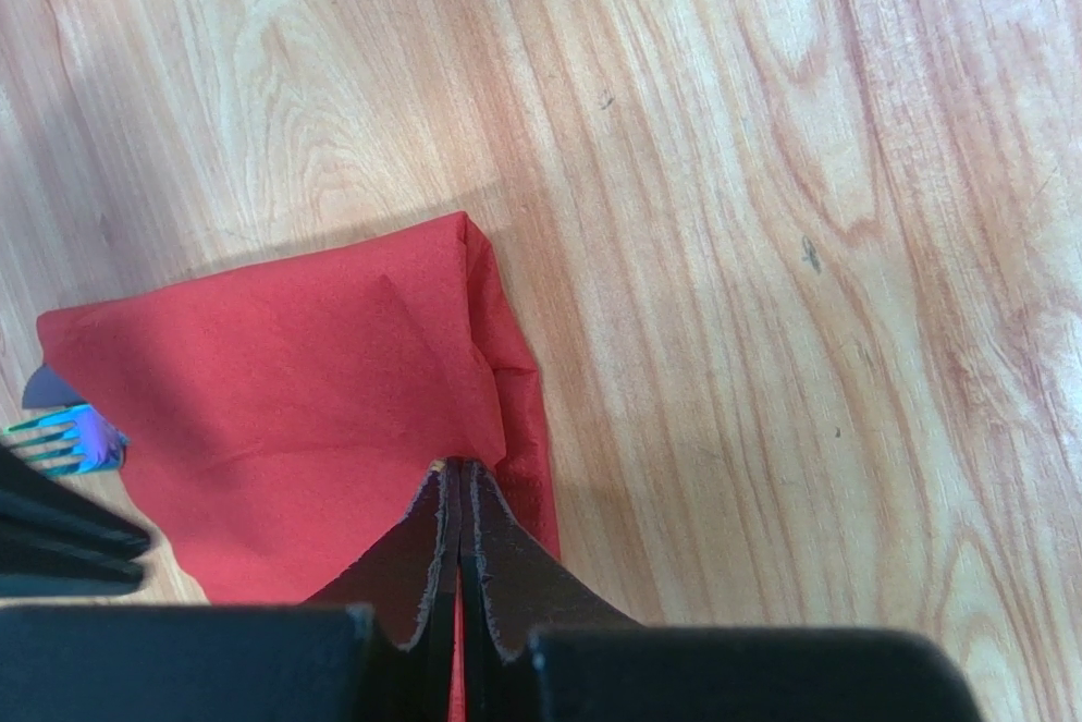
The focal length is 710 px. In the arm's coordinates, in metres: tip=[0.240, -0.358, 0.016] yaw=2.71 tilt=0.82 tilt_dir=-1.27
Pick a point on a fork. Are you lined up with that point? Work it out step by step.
Fork: pixel (76, 427)
Going straight down, the gripper lands at: (478, 475)
Gap right in the image: about -0.147 m
Gap up in the image: about -0.017 m (measured in the arm's xy plane; from this camera angle, the point appears above the landing spot)
Image right, in the arm's axes = (cos(yaw), sin(yaw)) = (cos(2.71), sin(2.71)) = (-0.908, 0.418)
Image up, in the arm's axes = (-sin(yaw), cos(yaw)) = (-0.418, -0.908)
Move = gap right * image right + gap up * image up = -0.147 * (-0.908, 0.418) + (-0.017) * (-0.418, -0.908) = (0.141, -0.046) m
Target = tip + move = (0.240, -0.358) + (0.141, -0.046) = (0.381, -0.404) m
Length of the move = sqrt(0.141^2 + (-0.046)^2) = 0.148 m
Lined up (within 0.02 m)? 0.148 >= 0.02, so no
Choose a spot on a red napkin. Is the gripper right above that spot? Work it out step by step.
Red napkin: pixel (318, 369)
Going straight down, the gripper lands at: (478, 475)
Gap right in the image: about -0.037 m
Gap up in the image: about 0.020 m
Image right, in the arm's axes = (cos(yaw), sin(yaw)) = (cos(2.71), sin(2.71)) = (-0.908, 0.418)
Image up, in the arm's axes = (-sin(yaw), cos(yaw)) = (-0.418, -0.908)
Move = gap right * image right + gap up * image up = -0.037 * (-0.908, 0.418) + 0.020 * (-0.418, -0.908) = (0.025, -0.034) m
Target = tip + move = (0.240, -0.358) + (0.025, -0.034) = (0.265, -0.392) m
Length of the move = sqrt(0.025^2 + (-0.034)^2) = 0.042 m
Lined up (within 0.02 m)? 0.042 >= 0.02, so no
